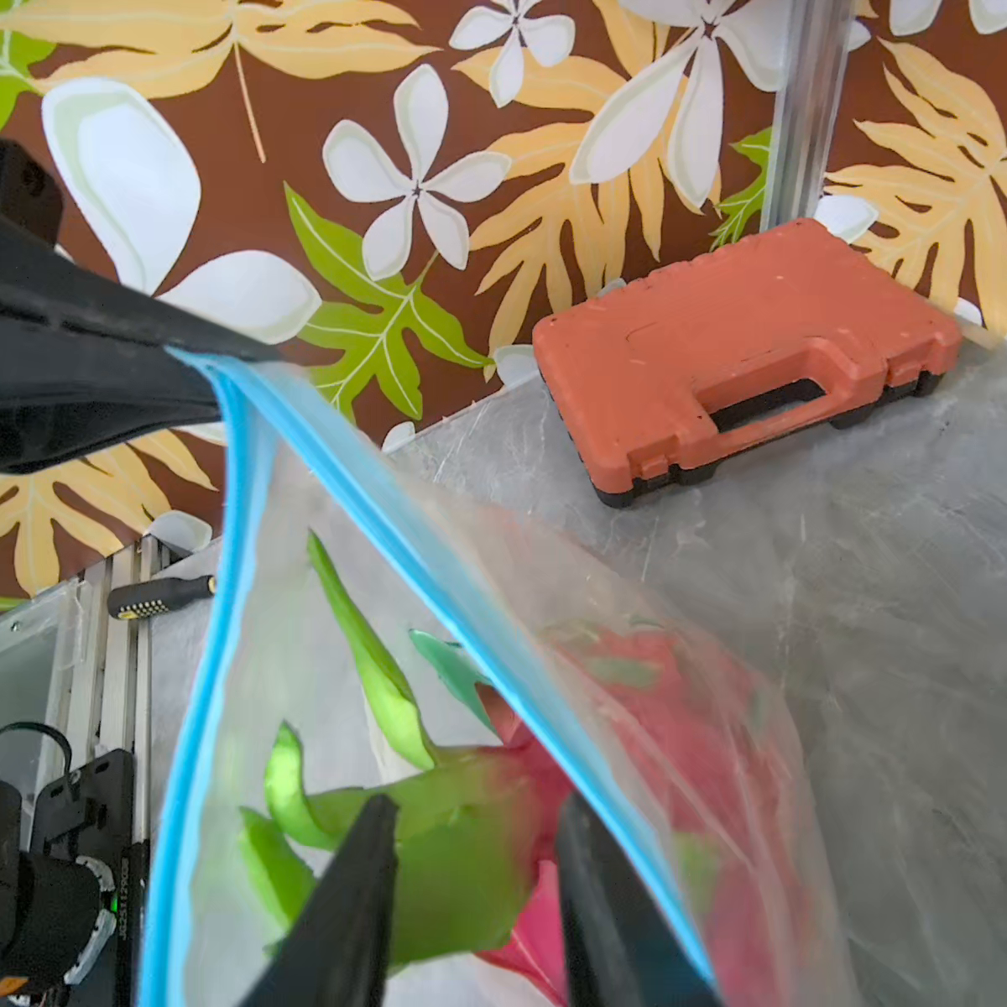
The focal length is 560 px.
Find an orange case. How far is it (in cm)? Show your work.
Location: (675, 365)
Edges: (563, 417), (909, 290)
Size in the image = √((909 - 563)² + (417 - 290)²) = 369 px
Real size ≈ 26.9 cm
Depth = focal length · real size / size in the image = 560 · 26.9 / 369 = 40.8 cm
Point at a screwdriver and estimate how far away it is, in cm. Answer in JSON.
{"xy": [160, 596], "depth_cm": 48.7}
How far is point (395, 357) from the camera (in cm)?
54.7
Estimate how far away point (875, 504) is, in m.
0.39
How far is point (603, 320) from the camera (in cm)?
49.1
